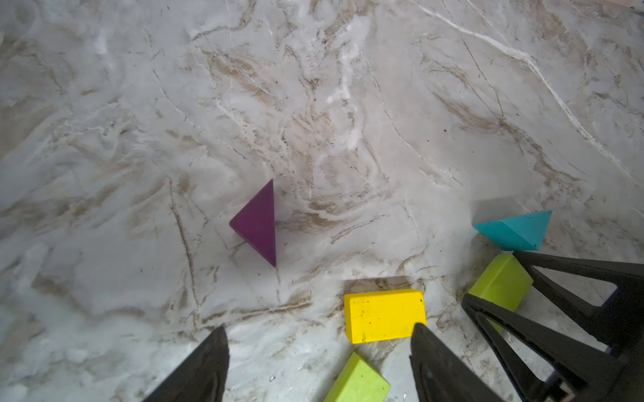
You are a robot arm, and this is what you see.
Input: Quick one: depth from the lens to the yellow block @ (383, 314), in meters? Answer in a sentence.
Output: The photo places the yellow block @ (383, 314) at a depth of 0.167 m.
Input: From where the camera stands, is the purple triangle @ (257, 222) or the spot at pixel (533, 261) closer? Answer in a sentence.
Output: In this photo, of the purple triangle @ (257, 222) and the spot at pixel (533, 261), the one closer to the camera is the purple triangle @ (257, 222).
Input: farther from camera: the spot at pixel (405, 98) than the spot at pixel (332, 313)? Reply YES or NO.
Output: YES
